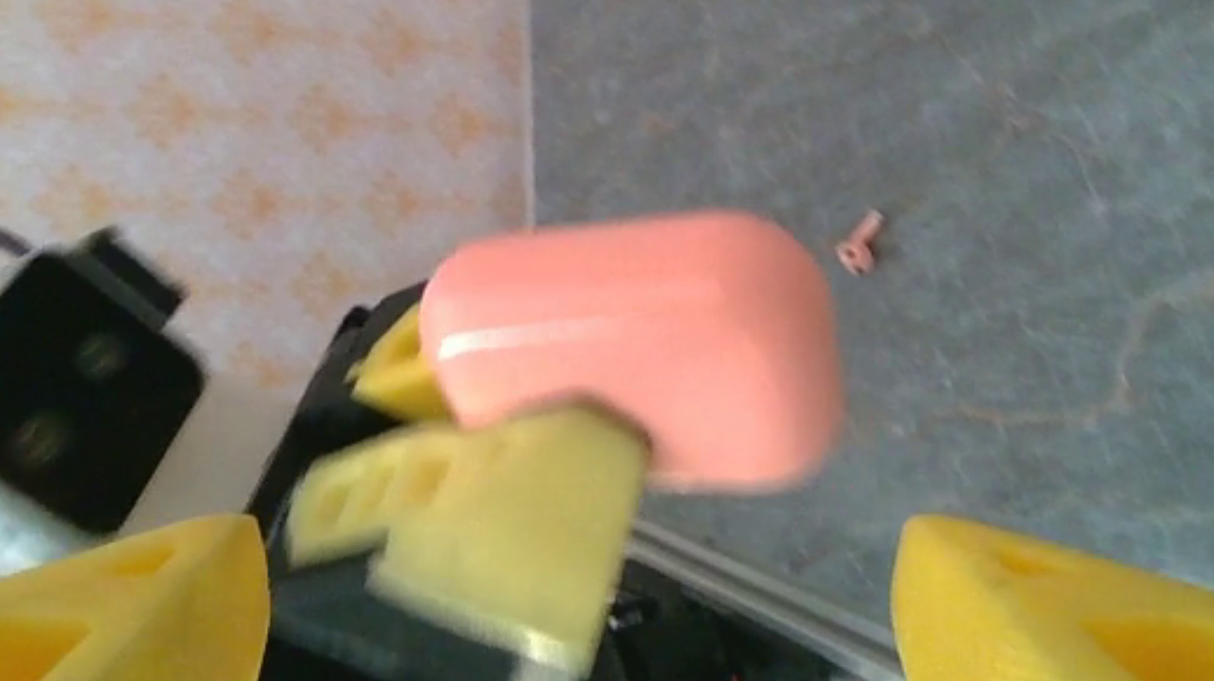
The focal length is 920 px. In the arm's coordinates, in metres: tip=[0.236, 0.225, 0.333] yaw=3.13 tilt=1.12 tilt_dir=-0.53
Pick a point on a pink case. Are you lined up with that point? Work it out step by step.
Pink case: at (639, 339)
Going straight down, the gripper lands: right of the picture
Error right in the picture ≈ -0.017 m
Error up in the picture ≈ 0.019 m
Picture right, in the arm's axes = (cos(yaw), sin(yaw)) = (cos(3.13), sin(3.13)) = (-1.000, 0.012)
Picture up, in the arm's axes = (-sin(yaw), cos(yaw)) = (-0.012, -1.000)
Move = error right × picture right + error up × picture up = -0.017 × (-1.000, 0.012) + 0.019 × (-0.012, -1.000) = (0.017, -0.019) m
New position = tip + move = (0.236, 0.225) + (0.017, -0.019) = (0.253, 0.206) m
Distance to move = √(0.017² + (-0.019)²) = 0.025 m
Lined up (within 0.02 m)? 0.025 ≥ 0.02, so no
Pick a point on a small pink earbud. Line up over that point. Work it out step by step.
Small pink earbud: at (862, 243)
Going straight down, the gripper lands: right of the picture
Error right in the picture ≈ -0.251 m
Error up in the picture ≈ 0.024 m
Picture right, in the arm's axes = (cos(yaw), sin(yaw)) = (cos(3.13), sin(3.13)) = (-1.000, 0.012)
Picture up, in the arm's axes = (-sin(yaw), cos(yaw)) = (-0.012, -1.000)
Move = error right × picture right + error up × picture up = -0.251 × (-1.000, 0.012) + 0.024 × (-0.012, -1.000) = (0.251, -0.027) m
New position = tip + move = (0.236, 0.225) + (0.251, -0.027) = (0.487, 0.198) m
Distance to move = √(0.251² + (-0.027)²) = 0.252 m
Lined up before moving (within 0.02 m)? 0.252 ≥ 0.02, so no
